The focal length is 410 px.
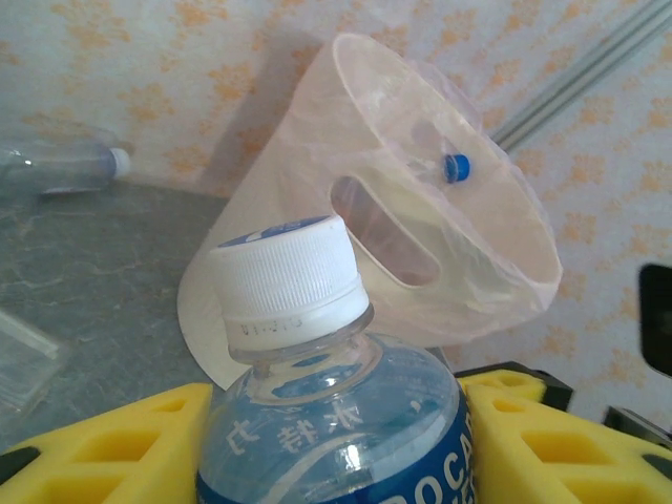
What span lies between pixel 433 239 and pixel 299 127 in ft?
0.379

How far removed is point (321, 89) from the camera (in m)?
0.268

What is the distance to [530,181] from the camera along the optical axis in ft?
2.345

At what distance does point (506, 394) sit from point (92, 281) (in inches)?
16.03

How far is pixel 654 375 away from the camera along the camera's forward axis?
575mm

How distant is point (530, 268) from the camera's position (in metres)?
0.365

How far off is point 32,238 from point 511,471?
44.3cm

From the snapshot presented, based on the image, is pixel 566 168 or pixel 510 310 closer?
pixel 510 310

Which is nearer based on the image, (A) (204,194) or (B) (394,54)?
(B) (394,54)

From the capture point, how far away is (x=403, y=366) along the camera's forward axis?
0.086 m

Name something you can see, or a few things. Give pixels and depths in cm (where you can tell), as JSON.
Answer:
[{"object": "blue-capped bottle", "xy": [455, 166], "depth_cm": 44.9}, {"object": "bin", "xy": [420, 210], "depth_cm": 23.3}, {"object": "clear plastic bottle", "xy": [315, 420]}]

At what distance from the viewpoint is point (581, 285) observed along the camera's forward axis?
64.8cm

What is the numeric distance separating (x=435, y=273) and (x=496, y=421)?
0.618 feet

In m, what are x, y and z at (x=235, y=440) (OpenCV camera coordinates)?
(-0.017, 0.033, 0.072)

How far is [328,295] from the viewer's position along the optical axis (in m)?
0.076

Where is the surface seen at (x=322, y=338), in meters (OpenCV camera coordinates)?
(-0.001, 0.016, 0.076)

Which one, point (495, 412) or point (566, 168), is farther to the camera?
point (566, 168)

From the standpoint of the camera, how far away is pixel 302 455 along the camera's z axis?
6.6cm
